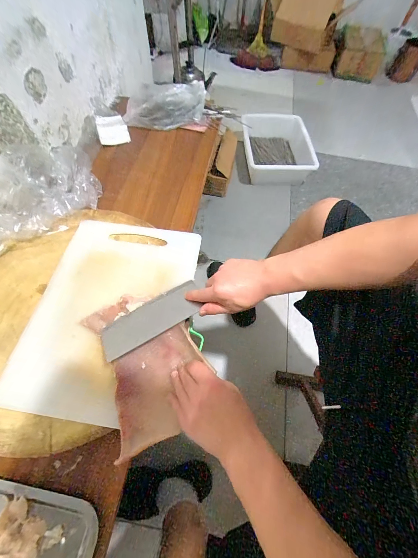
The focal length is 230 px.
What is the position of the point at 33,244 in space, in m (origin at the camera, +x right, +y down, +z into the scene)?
(-0.375, -0.075, 0.485)

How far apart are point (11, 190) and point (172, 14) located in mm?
1060

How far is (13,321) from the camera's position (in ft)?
1.378

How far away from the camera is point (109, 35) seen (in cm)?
76.1

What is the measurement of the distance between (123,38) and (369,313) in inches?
47.43

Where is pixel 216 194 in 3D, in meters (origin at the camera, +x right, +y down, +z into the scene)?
(0.033, -0.395, 1.057)

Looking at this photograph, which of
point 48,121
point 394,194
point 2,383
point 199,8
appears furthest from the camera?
point 199,8

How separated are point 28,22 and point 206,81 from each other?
105.5cm

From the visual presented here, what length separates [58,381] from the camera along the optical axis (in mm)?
360

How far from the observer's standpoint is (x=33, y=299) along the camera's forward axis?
17.28 inches

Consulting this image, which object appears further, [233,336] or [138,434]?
[233,336]

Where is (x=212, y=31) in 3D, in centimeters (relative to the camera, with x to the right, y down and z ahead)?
(2.3, -183.3, 167.7)

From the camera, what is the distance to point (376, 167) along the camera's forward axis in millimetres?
1142

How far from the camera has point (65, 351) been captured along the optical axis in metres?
0.386

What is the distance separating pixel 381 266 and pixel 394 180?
3.799 ft

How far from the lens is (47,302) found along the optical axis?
0.422 m

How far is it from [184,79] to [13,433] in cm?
157.0

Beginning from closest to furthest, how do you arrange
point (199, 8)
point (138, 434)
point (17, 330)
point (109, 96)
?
point (138, 434) → point (17, 330) → point (109, 96) → point (199, 8)

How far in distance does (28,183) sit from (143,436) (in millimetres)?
572

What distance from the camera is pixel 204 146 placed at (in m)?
0.866

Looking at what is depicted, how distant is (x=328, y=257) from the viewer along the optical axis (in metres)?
0.322

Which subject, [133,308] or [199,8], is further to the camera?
[199,8]

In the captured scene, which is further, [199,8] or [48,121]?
[199,8]
